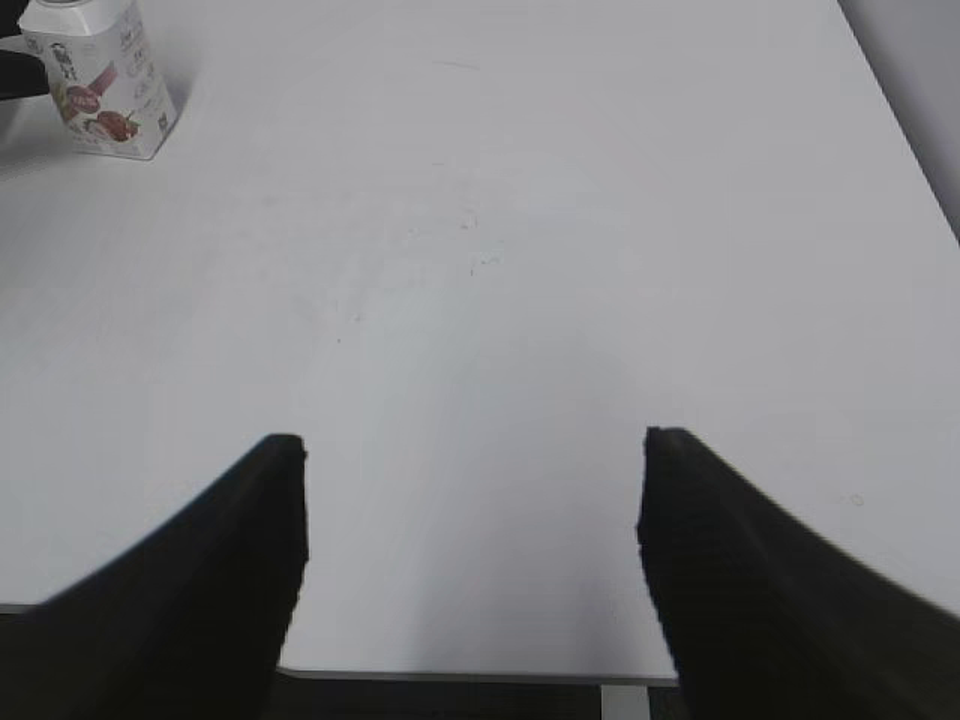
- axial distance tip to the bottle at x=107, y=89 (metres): 0.374
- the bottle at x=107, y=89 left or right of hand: left
